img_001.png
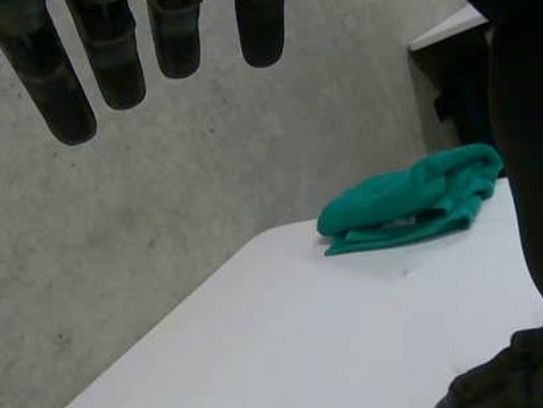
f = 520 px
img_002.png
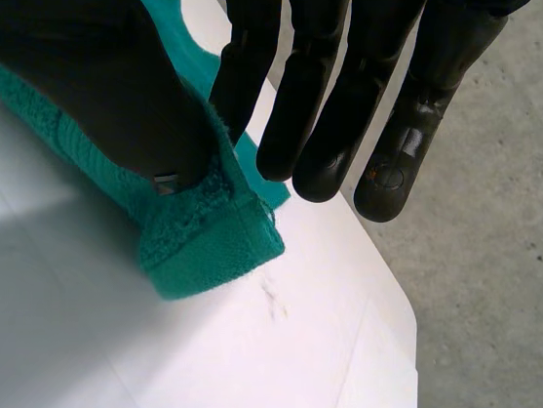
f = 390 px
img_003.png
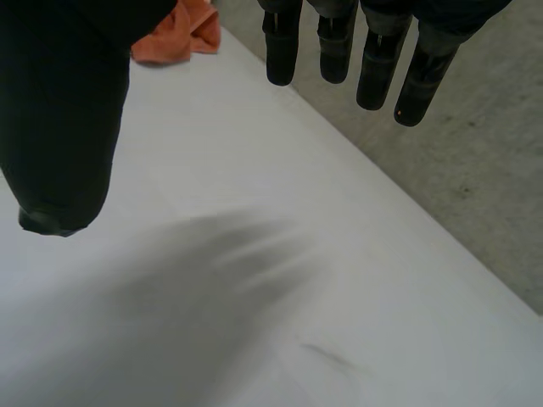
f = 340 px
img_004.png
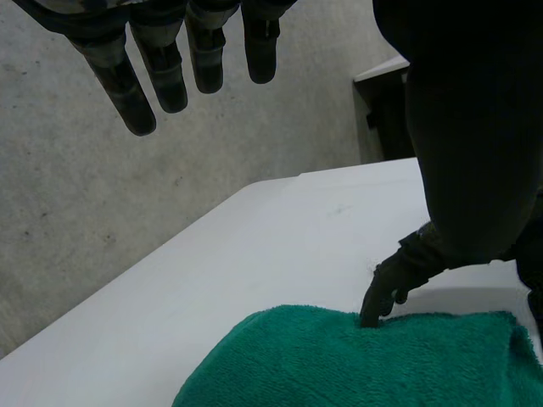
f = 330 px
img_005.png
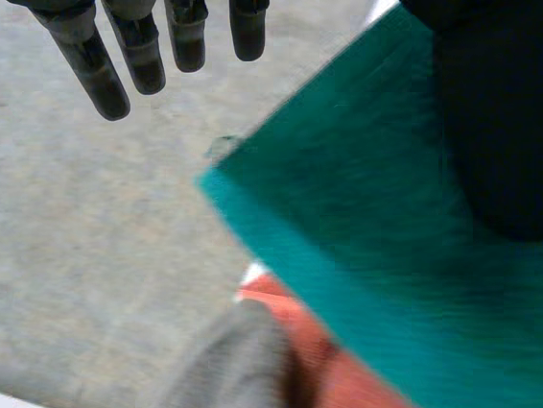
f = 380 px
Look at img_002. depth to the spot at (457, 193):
24.3 inches
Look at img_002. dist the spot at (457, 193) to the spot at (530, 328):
9.8 inches
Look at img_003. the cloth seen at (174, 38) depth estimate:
18.5 inches
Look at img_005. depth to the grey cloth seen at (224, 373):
6.3 inches
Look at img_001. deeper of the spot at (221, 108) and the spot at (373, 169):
The spot at (373, 169)
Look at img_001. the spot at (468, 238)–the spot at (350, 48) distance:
36.0 inches
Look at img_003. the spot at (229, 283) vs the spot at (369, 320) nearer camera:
The spot at (229, 283)
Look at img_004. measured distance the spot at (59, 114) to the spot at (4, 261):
10.4 inches
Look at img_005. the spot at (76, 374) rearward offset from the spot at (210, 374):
12.6 inches
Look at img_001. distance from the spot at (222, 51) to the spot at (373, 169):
22.4 inches
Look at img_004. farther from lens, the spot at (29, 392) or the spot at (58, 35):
The spot at (58, 35)
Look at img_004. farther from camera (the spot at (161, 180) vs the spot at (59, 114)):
The spot at (161, 180)
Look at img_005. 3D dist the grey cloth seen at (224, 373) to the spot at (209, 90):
16.7 inches
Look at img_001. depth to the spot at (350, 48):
55.1 inches
